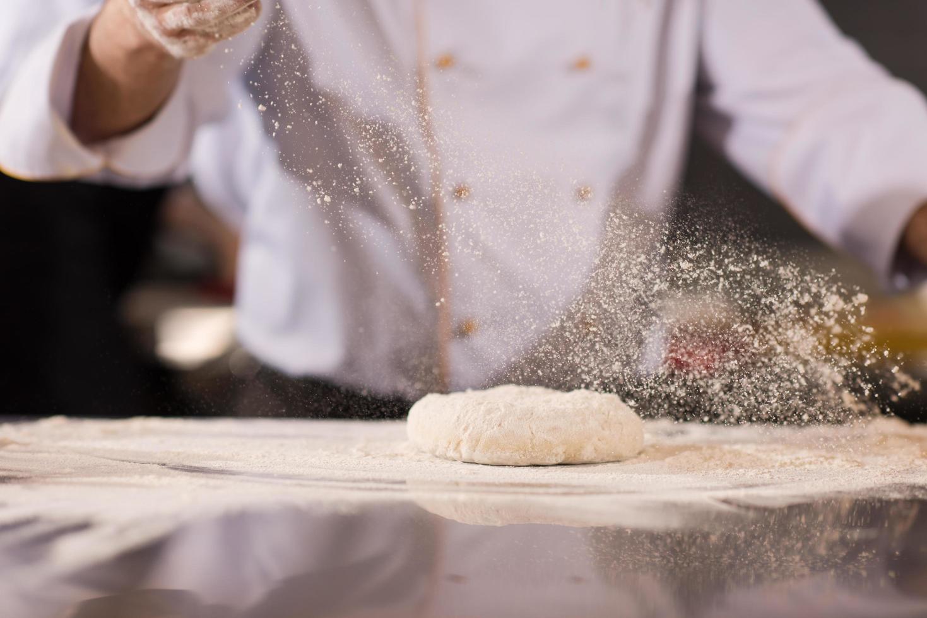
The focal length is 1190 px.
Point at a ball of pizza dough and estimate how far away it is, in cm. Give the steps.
Location: (525, 427)
Endpoints: (409, 424), (642, 429)
Apparent span = sqrt((642 - 409)^2 + (429 - 424)^2) = 233 px
True span ≈ 17.0 cm
Distance = focal length * true span / apparent span = 1190 * 17.0 / 233 = 86.8 cm
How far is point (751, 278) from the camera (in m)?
0.980
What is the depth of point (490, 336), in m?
1.035
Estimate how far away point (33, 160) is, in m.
1.108
